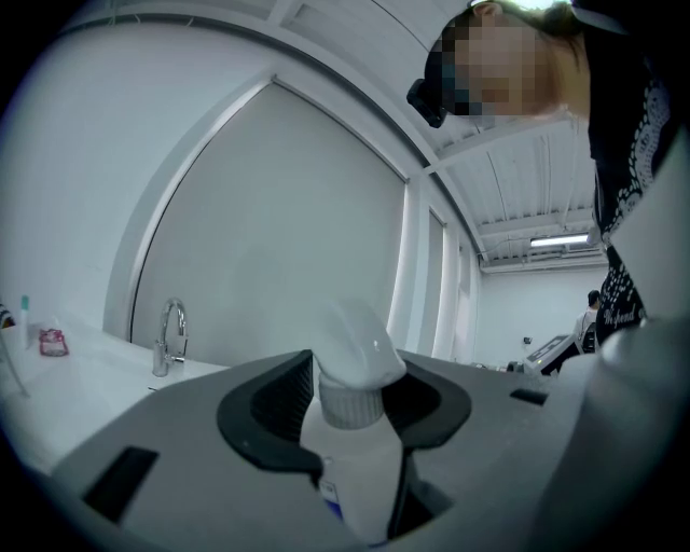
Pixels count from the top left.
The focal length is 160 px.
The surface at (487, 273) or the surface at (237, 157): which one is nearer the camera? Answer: surface at (237, 157)
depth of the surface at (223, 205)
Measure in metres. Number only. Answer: 0.62
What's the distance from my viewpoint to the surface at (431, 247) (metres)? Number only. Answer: 1.82
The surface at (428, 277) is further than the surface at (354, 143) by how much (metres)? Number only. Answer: 0.61
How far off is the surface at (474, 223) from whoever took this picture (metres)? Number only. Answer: 2.17
